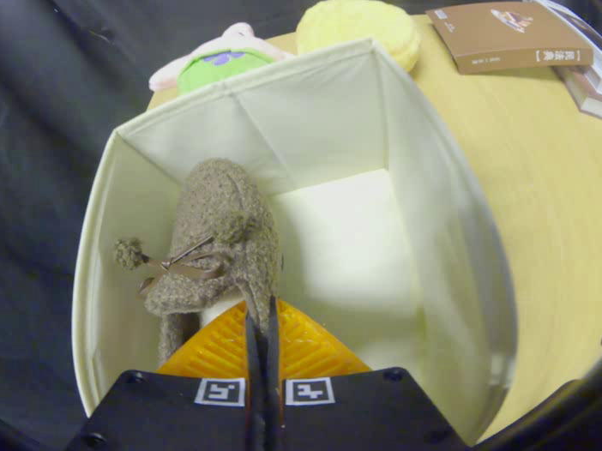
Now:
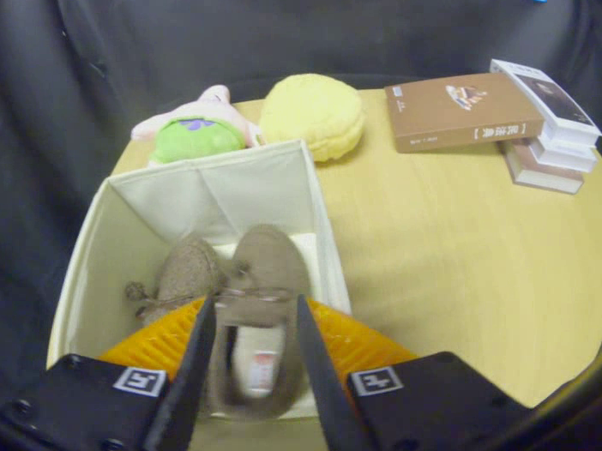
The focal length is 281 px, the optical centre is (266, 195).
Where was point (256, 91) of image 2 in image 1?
[281, 28]
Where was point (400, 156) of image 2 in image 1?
[464, 78]
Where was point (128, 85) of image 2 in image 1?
[139, 45]
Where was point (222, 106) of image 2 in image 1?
[249, 39]
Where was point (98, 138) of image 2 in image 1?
[117, 106]
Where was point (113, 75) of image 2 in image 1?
[120, 39]
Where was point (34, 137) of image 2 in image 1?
[47, 118]
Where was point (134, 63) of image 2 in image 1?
[140, 22]
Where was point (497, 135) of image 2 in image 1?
[557, 60]
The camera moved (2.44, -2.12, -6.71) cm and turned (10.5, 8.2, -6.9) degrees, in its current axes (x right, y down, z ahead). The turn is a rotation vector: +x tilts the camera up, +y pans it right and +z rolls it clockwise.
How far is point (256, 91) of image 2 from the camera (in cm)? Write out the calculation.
Same point in image 1: (281, 28)
Lens distortion: too large to triangulate
Estimated depth ≈ 69.1 cm
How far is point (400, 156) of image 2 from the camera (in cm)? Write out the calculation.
Same point in image 1: (464, 78)
Lens distortion: too large to triangulate
Estimated depth ≈ 39.4 cm
